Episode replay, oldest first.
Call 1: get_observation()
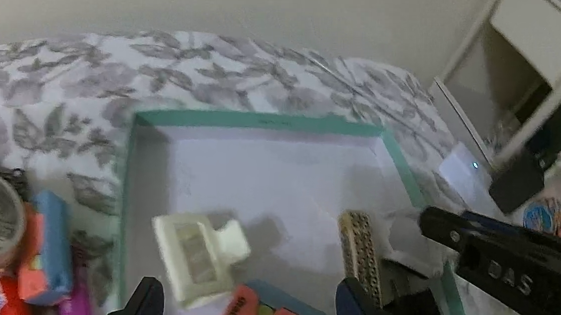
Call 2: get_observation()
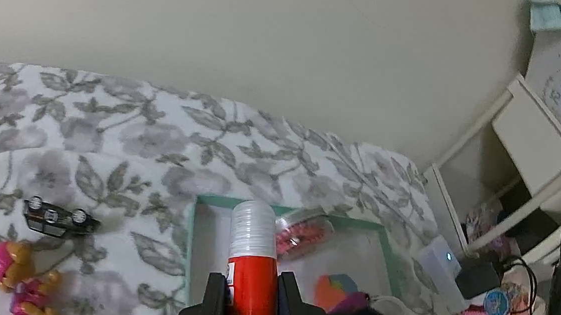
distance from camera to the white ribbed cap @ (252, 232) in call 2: 0.121 m
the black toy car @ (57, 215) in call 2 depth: 0.220 m
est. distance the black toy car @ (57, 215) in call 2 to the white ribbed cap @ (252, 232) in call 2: 0.188 m
